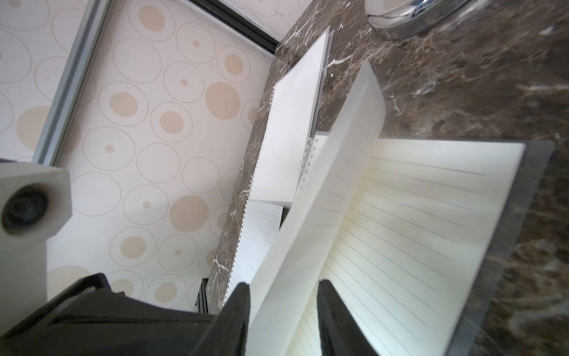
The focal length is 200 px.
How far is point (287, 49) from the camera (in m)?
0.494
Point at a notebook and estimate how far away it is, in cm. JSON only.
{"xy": [295, 92], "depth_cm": 35.8}
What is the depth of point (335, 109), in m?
0.243
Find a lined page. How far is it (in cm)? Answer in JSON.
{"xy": [407, 251], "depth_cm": 12.7}
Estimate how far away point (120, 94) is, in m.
0.506
